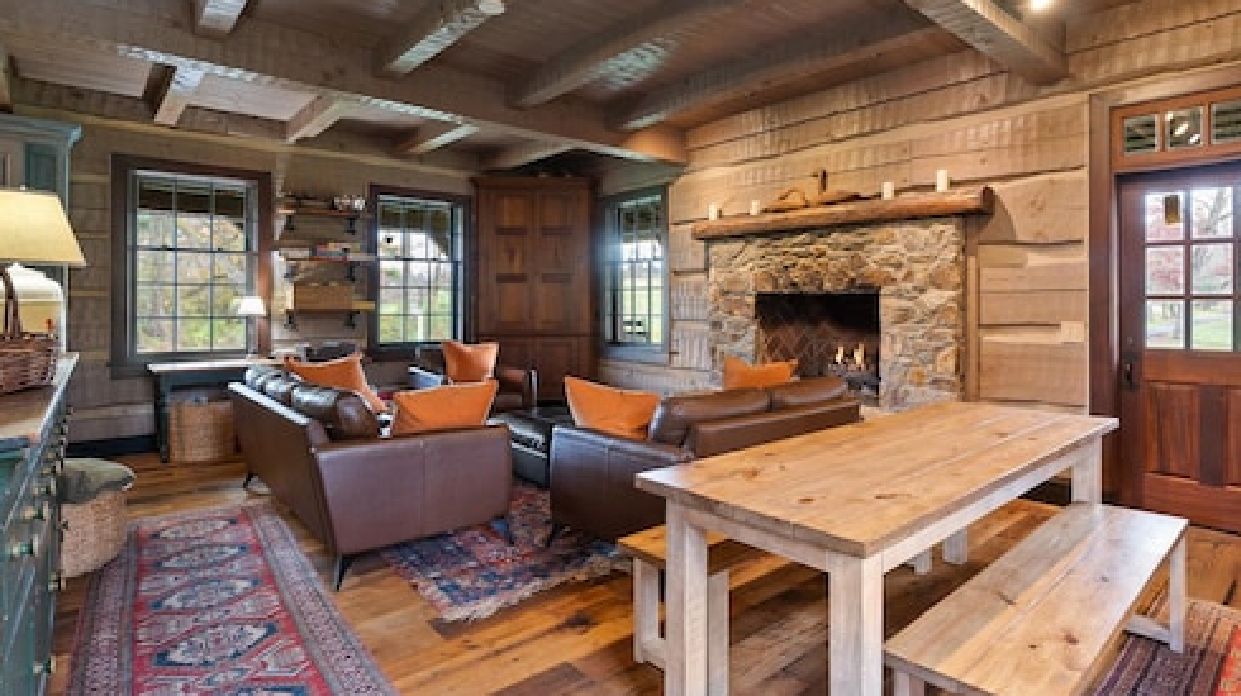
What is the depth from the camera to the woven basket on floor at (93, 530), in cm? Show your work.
Opposite edges: (124, 492), (63, 579)
True size parallel to the image plane ≈ 46.0 cm
Apparent size = √((124 − 63)² + (579 − 492)²) = 106 px
Focal length ≈ 660 px
Distance from the camera = focal length × true size / apparent size = 660 × 46.0 / 106 = 286.4 cm
